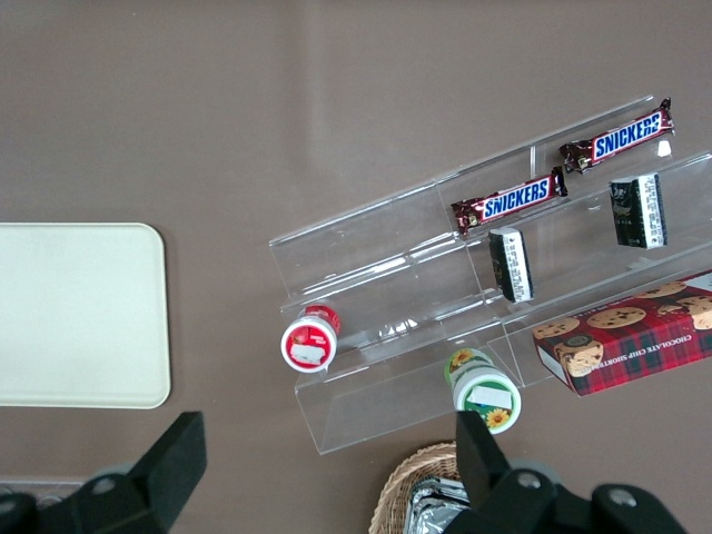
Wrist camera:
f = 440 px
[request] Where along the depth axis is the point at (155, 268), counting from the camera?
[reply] about 0.591 m
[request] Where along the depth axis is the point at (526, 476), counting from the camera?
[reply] about 0.102 m
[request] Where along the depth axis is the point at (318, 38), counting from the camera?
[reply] about 0.551 m
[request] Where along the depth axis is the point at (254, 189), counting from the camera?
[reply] about 0.576 m
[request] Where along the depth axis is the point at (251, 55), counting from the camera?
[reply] about 0.557 m
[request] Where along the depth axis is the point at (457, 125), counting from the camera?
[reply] about 0.556 m
